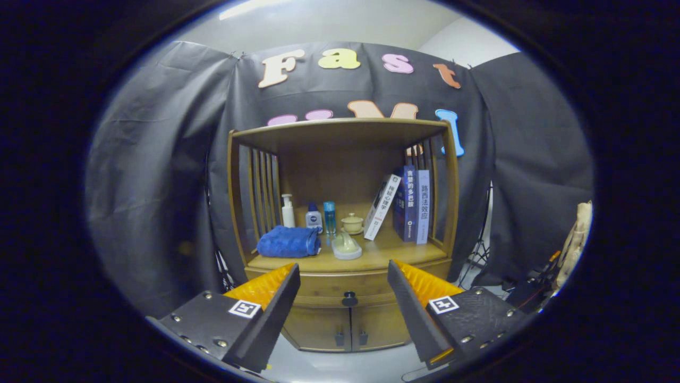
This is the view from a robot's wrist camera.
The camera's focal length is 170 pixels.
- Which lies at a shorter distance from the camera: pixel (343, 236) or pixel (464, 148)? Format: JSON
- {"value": "pixel (343, 236)"}
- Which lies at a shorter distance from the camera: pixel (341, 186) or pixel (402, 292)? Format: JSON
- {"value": "pixel (402, 292)"}
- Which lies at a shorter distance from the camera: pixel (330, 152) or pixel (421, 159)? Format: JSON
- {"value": "pixel (421, 159)"}
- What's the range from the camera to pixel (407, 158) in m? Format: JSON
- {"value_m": 0.660}
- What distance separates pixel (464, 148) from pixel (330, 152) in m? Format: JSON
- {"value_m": 0.721}
